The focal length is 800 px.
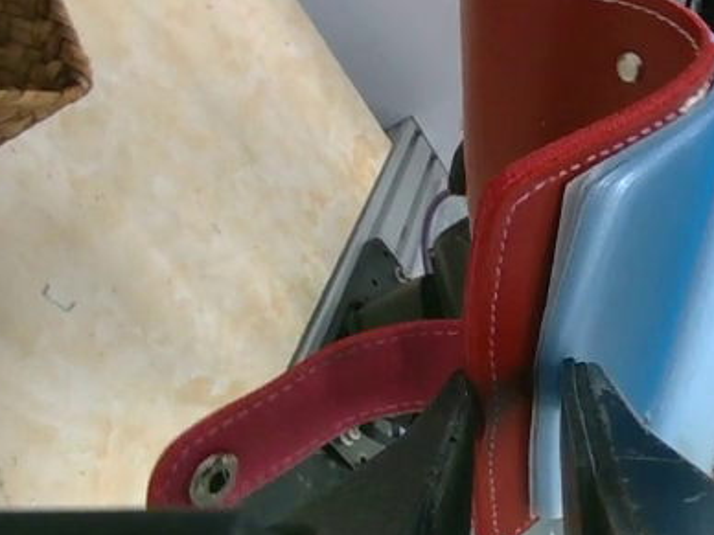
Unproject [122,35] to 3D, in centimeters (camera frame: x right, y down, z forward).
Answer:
(-12.8, -13.1, 48.7)

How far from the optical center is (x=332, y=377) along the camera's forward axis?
0.567 ft

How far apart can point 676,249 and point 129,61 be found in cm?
41.1

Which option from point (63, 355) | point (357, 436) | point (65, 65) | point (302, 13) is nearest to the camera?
point (65, 65)

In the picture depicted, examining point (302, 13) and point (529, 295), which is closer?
point (529, 295)

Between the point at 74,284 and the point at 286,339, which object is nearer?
the point at 74,284

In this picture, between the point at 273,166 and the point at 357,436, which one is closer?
the point at 357,436

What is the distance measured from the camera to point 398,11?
74.3 cm

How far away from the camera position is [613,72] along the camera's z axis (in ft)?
0.475

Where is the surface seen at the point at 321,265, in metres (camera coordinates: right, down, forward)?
(-0.022, -0.001, 0.566)

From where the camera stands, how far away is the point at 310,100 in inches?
25.39

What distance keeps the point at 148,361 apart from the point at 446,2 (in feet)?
1.529

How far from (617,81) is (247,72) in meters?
0.466

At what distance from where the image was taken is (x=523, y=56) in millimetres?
155

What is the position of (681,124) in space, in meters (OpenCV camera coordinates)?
(0.053, -0.024, 0.124)

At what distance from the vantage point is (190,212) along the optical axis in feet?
1.556

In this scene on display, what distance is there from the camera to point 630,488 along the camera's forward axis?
0.078 m

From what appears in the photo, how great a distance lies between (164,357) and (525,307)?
1.027ft

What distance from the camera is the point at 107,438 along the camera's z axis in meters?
0.370

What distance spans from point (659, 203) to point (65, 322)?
307mm

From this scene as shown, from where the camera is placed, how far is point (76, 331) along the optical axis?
1.244ft

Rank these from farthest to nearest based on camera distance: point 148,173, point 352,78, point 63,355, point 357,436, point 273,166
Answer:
point 352,78
point 273,166
point 357,436
point 148,173
point 63,355

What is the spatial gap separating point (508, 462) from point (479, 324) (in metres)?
0.028
